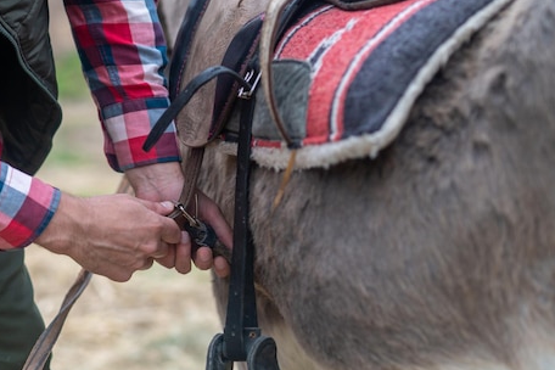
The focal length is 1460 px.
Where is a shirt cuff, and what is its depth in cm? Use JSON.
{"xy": [15, 212], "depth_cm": 151.5}
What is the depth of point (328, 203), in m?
1.464
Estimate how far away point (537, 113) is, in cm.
132.2
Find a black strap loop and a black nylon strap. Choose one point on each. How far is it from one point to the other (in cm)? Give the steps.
Black strap loop: at (186, 100), depth ≈ 154.7 cm
Black nylon strap: at (241, 250), depth ≈ 158.0 cm
Offset in the image plane ≈ 17.1 cm
Depth offset = 158.0 − 154.7 = 3.3 cm
Straight-line distance = √(offset in the image plane² + depth offset²) = √(17.1² + 3.3²) = 17.4 cm
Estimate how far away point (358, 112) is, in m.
1.379
